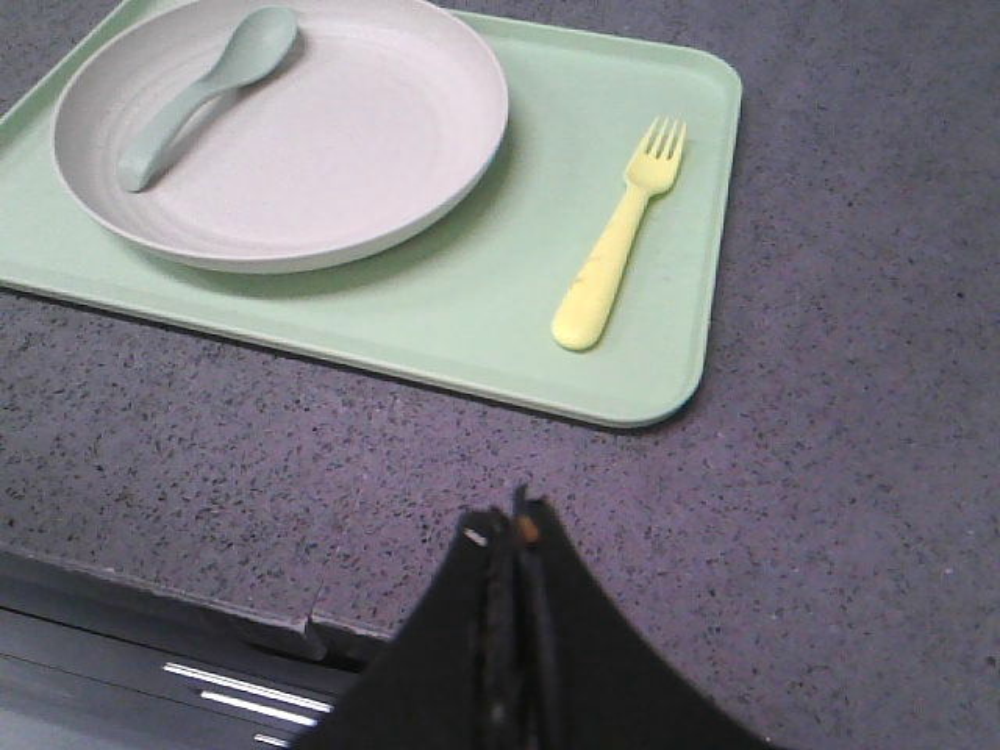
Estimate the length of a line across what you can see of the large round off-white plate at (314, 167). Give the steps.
Real size ≈ 21.8 cm
Edge pixels: (53, 136), (502, 136)
Apparent size = 502 - 53 = 449 px
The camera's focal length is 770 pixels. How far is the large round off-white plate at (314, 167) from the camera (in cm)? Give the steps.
Distance from the camera = focal length · real size / apparent size = 770 · 21.8 / 449 = 37.4 cm
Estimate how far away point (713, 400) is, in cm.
32.4
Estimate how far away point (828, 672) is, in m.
0.260
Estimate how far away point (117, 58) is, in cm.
41.7
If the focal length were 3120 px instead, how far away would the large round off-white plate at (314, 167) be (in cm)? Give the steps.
Distance from the camera = focal length · real size / apparent size = 3120 · 21.8 / 449 = 151.5 cm
